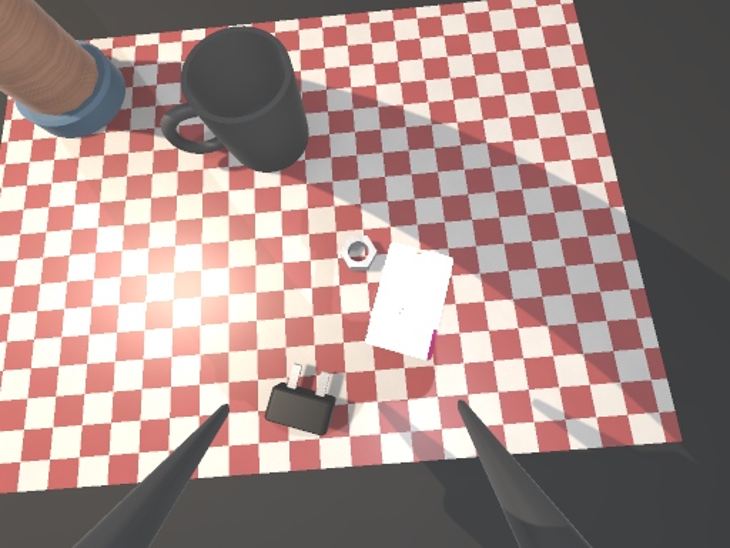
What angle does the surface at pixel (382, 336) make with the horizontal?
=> about 0 deg
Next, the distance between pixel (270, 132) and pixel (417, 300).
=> about 16.9 centimeters
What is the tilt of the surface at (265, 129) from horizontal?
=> about 89 deg
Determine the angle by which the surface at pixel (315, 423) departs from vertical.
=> about 88 deg
